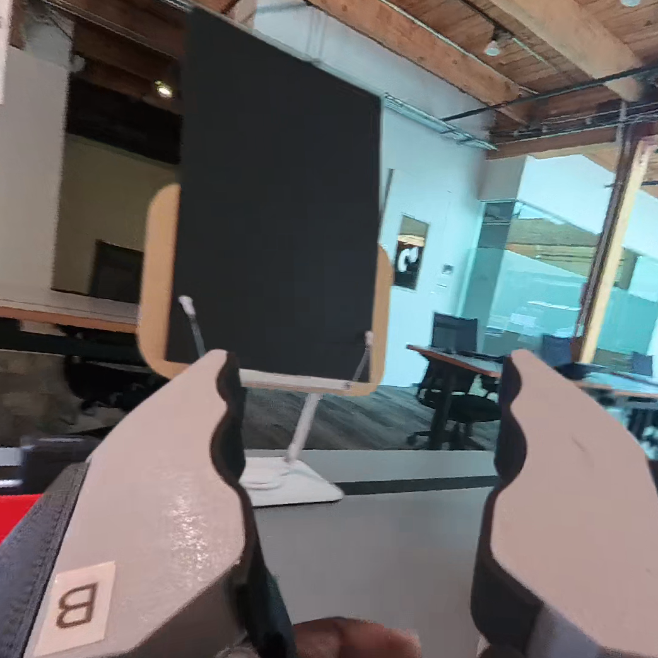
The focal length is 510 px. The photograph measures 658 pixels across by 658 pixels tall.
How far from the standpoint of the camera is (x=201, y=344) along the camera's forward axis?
627 mm

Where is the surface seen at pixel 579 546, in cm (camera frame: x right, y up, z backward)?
(3.6, -3.2, -6.7)

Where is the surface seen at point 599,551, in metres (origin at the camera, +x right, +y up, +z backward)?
(0.039, -0.032, -0.066)

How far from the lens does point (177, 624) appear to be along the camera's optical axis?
61 millimetres

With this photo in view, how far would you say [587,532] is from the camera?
0.069 meters

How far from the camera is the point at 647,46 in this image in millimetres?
4288

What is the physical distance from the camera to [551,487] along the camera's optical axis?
0.254ft

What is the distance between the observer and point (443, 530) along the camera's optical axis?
648mm

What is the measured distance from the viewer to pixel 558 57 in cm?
476.0

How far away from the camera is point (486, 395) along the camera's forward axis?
3.834m

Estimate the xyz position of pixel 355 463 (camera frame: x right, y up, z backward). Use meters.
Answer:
(0.051, -0.244, -0.869)

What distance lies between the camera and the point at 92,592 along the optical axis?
66mm

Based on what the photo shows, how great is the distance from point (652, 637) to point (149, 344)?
60.4cm
